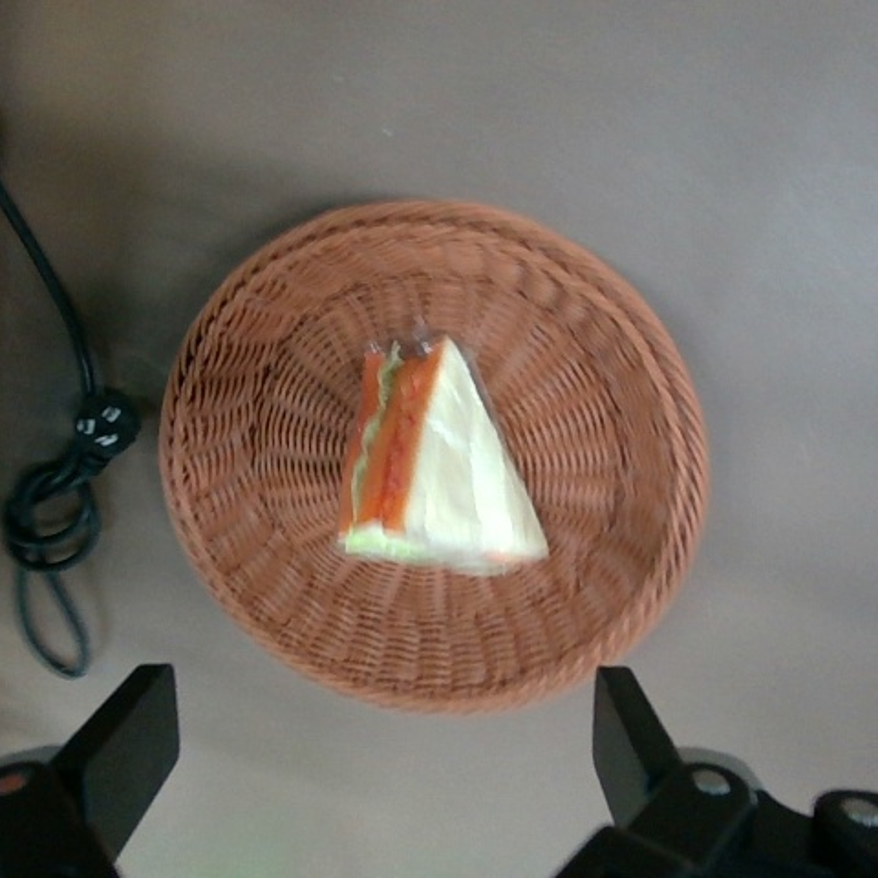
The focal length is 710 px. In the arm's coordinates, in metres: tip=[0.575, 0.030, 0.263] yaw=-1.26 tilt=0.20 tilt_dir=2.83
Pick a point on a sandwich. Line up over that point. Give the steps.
Sandwich: at (443, 467)
Where the gripper would land: (461, 432)
Offset right in the image ≈ -0.007 m
Offset up in the image ≈ -0.011 m
Image right, in the arm's axes = (cos(yaw), sin(yaw)) = (cos(-1.26), sin(-1.26)) = (0.306, -0.952)
Image up, in the arm's axes = (-sin(yaw), cos(yaw)) = (0.952, 0.306)
Move = offset right · image right + offset up · image up = -0.007 · (0.306, -0.952) + (-0.011) · (0.952, 0.306) = (-0.013, 0.003) m
New position = tip + move = (0.575, 0.030) + (-0.013, 0.003) = (0.562, 0.033) m
Distance to move = √((-0.013)² + 0.003²) = 0.013 m
Lined up already (within 0.02 m)? 0.013 < 0.02, so yes
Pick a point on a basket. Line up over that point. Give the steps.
Basket: at (586, 350)
Where the gripper would land: (461, 432)
Offset right in the image ≈ 0.063 m
Offset up in the image ≈ 0.029 m
Image right, in the arm's axes = (cos(yaw), sin(yaw)) = (cos(-1.26), sin(-1.26)) = (0.306, -0.952)
Image up, in the arm's axes = (-sin(yaw), cos(yaw)) = (0.952, 0.306)
Move = offset right · image right + offset up · image up = 0.063 · (0.306, -0.952) + 0.029 · (0.952, 0.306) = (0.047, -0.051) m
New position = tip + move = (0.575, 0.030) + (0.047, -0.051) = (0.622, -0.021) m
Distance to move = √(0.047² + (-0.051)²) = 0.069 m
Lined up already (within 0.02 m)? 0.069 ≥ 0.02, so no
